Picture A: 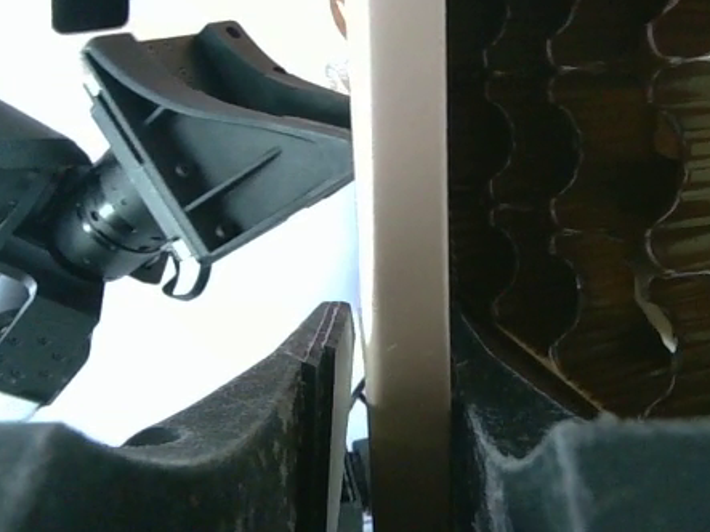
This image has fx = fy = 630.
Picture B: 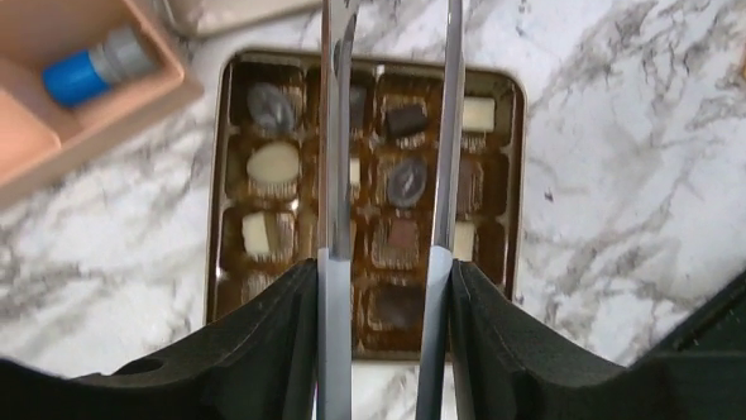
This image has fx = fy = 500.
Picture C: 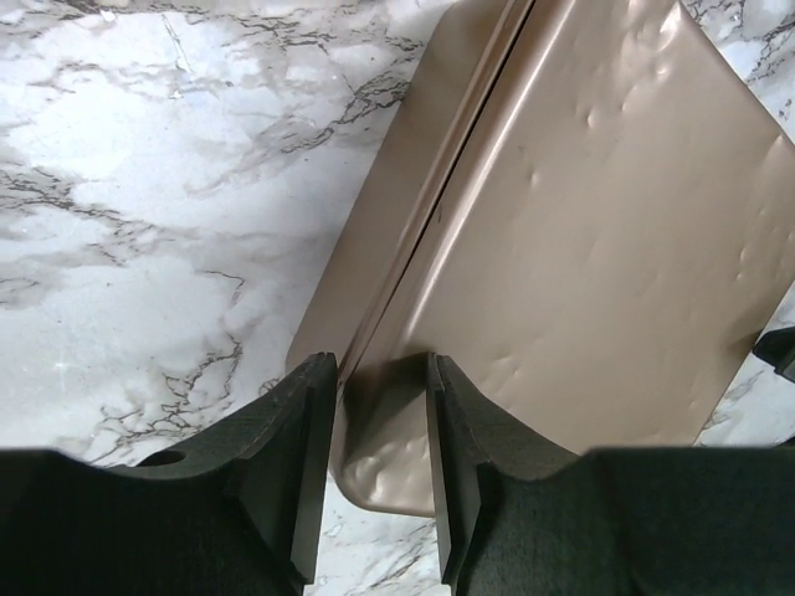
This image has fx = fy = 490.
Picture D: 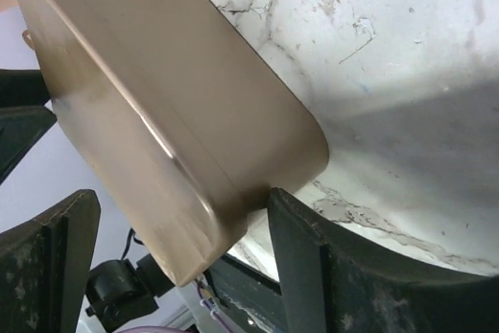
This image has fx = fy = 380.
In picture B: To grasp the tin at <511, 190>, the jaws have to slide right.
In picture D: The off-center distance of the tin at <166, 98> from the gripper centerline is 6 millimeters left.
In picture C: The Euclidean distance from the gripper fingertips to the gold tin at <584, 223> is 79 millimeters.
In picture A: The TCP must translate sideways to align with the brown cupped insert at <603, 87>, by 55 millimeters right.
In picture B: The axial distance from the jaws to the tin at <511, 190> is 124 millimeters.
